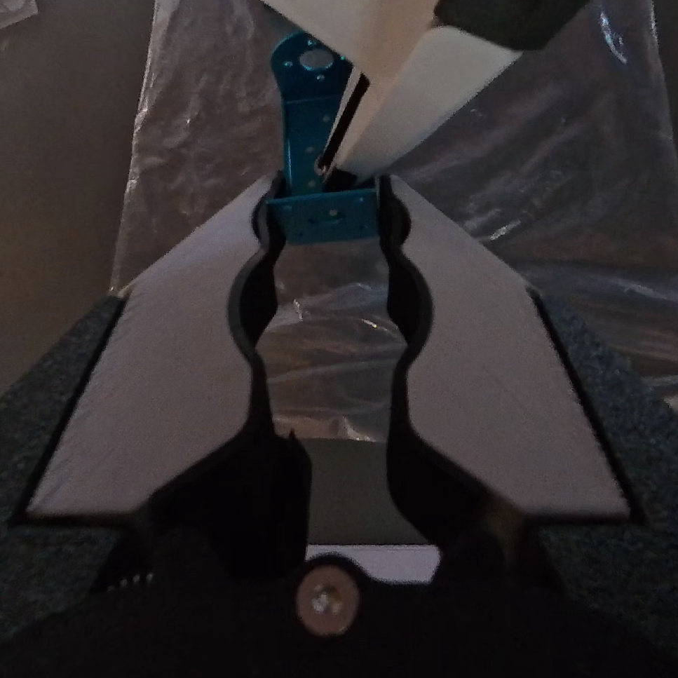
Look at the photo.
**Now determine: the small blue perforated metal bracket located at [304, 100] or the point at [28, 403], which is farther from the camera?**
the small blue perforated metal bracket located at [304, 100]

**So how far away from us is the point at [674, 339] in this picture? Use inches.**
~5.6 in

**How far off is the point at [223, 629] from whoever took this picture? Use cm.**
~5.5 cm

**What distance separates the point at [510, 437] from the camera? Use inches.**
~2.9 in

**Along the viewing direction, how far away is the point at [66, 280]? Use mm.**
~200 mm

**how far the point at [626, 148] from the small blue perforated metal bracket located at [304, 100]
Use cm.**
~9.0 cm

